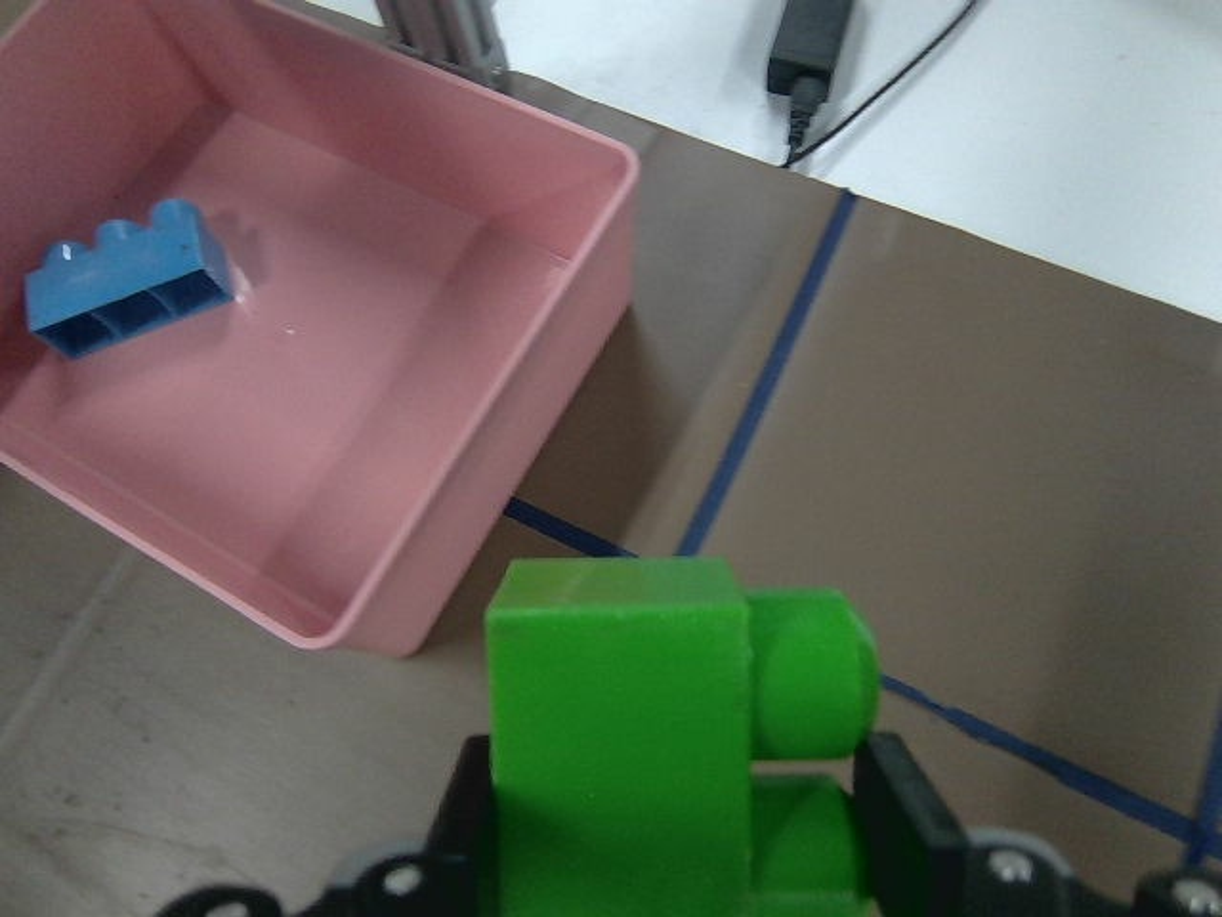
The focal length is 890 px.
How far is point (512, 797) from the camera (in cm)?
13.2
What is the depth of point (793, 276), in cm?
45.2
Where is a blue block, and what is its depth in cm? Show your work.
Position in the image: (146, 277)
Edge pixels: (101, 223), (142, 333)
Size in pixels = sqrt((142 - 101)^2 + (333 - 223)^2) = 117 px
True size ≈ 5.8 cm
Distance = focal length * true size / size in pixels = 890 * 5.8 / 117 = 44.1 cm
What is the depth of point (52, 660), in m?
0.428
